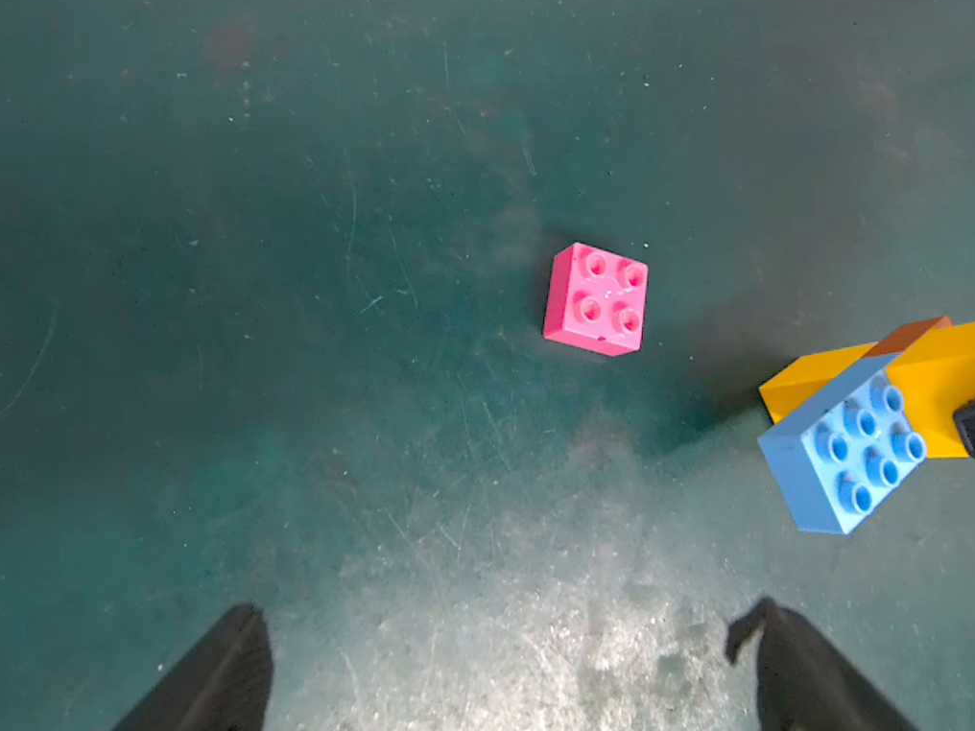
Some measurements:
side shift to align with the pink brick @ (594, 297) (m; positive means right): +0.030
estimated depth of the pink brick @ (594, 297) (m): 0.230
